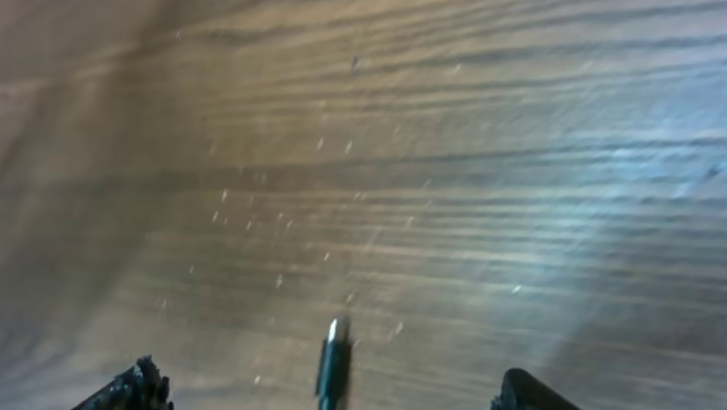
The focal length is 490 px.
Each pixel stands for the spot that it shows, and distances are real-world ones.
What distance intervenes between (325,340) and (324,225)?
44 millimetres

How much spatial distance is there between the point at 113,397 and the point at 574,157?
13.6 centimetres

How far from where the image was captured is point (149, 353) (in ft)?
0.754

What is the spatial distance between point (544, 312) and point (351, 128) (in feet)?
0.306

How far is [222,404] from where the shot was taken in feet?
0.677

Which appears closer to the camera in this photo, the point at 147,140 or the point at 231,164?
the point at 231,164

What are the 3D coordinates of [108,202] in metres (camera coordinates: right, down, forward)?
(-0.136, -0.001, 0.254)

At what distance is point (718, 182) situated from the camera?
13.4 centimetres

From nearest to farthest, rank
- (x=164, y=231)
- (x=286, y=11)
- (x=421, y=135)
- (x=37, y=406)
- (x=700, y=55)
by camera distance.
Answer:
(x=700, y=55) < (x=421, y=135) < (x=286, y=11) < (x=164, y=231) < (x=37, y=406)

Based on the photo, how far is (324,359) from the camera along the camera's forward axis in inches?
7.08

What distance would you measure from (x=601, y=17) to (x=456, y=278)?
0.091 metres

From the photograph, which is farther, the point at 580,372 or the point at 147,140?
the point at 147,140

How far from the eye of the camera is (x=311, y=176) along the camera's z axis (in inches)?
7.68

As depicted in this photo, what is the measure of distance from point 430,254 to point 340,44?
8.9 cm

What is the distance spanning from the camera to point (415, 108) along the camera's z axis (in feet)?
0.580

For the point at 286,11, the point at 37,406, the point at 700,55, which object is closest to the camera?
the point at 700,55

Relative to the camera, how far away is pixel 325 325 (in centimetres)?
18.6

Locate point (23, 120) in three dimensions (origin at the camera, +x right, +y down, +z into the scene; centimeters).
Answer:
(-21.7, -5.4, 30.2)

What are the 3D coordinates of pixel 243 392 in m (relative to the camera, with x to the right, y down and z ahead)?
(-0.050, 0.078, 0.202)

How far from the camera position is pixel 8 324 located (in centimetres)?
29.1

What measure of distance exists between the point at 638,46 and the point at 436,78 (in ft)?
0.199

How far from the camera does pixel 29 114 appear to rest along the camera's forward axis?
0.299m

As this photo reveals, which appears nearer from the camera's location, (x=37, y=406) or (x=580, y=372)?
(x=580, y=372)
